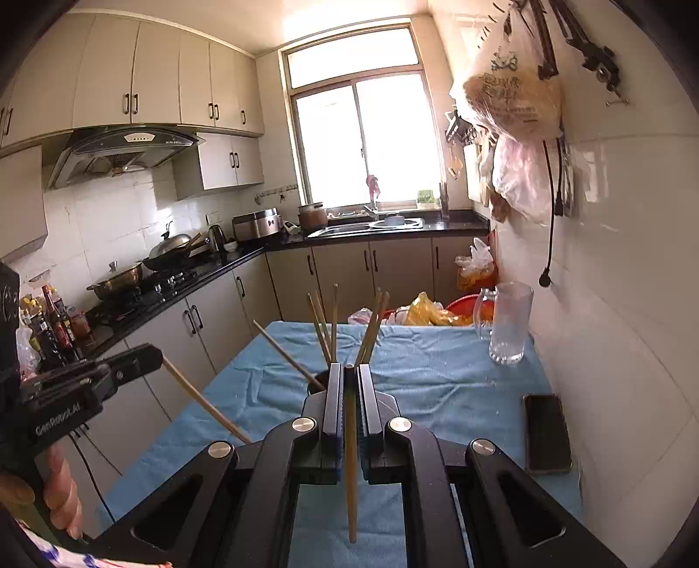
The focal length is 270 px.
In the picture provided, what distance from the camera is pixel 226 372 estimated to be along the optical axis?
1.883 feet

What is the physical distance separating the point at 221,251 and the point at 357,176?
47.91 inches

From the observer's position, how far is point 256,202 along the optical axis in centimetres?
220.3

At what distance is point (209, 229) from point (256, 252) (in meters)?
0.54

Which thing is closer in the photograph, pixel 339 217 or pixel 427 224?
pixel 427 224

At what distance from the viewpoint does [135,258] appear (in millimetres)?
1267

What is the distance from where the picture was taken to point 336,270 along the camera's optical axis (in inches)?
66.14

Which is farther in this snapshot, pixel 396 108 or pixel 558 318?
pixel 396 108

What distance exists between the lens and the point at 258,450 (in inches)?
2.72

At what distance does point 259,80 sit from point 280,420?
2.58 meters

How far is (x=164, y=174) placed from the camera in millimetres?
1408

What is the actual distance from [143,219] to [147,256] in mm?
241

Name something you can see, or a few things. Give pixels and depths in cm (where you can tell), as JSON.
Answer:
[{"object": "red basin", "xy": [462, 306], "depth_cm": 99.2}, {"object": "standing chopsticks", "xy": [333, 323]}, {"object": "dark phone", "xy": [545, 432], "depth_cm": 28.8}, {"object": "dark holder", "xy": [311, 388]}, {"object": "clear glass mug", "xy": [509, 323]}]

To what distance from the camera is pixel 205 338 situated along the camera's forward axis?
124.7 cm

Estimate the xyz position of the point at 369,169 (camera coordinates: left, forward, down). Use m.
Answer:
(-0.199, 1.942, -1.052)

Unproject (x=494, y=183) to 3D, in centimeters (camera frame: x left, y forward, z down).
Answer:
(-41.9, 61.2, -33.1)

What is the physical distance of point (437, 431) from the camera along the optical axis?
1.194 feet

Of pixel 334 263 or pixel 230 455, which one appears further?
pixel 334 263
